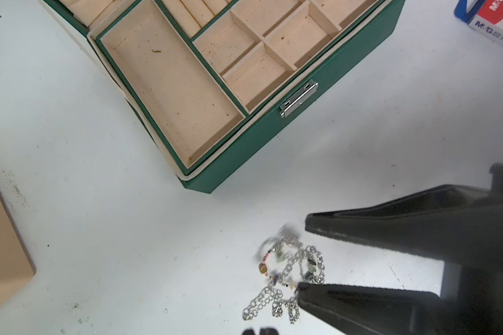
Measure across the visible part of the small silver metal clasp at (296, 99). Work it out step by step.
Real size ~ 3.8 cm
Endpoints: (280, 113), (317, 83)
Apparent size = sqrt((317 - 280)**2 + (113 - 83)**2) = 48 px
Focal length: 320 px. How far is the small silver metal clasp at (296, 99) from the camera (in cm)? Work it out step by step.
Distance from the camera = focal length * real size / apparent size = 320 * 3.8 / 48 = 25.3 cm
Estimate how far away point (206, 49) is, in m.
0.280
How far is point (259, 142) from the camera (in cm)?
28.8
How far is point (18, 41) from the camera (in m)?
0.381
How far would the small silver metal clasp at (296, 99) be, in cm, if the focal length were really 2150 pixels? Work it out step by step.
Distance from the camera = focal length * real size / apparent size = 2150 * 3.8 / 48 = 170.2 cm
